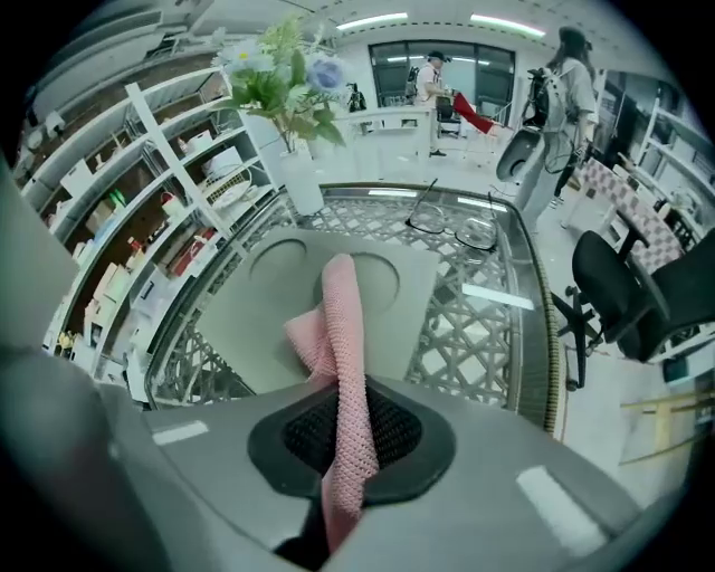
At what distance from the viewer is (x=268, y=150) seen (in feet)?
5.882

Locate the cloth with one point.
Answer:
[339, 324]

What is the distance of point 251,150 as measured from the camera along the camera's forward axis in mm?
1615

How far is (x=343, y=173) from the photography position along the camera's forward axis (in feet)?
7.106

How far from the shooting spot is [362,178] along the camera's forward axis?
6.385 feet

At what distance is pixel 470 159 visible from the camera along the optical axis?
196.3 centimetres

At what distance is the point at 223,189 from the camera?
5.294 ft

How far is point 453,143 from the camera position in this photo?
253.1 cm

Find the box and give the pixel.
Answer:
[241,320]

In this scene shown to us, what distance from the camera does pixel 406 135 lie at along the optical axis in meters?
0.976

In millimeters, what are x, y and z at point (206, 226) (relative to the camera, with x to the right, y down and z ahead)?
(-1869, -802, 1615)

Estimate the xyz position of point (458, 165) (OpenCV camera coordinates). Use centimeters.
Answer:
(141.6, -174.3, 183.6)
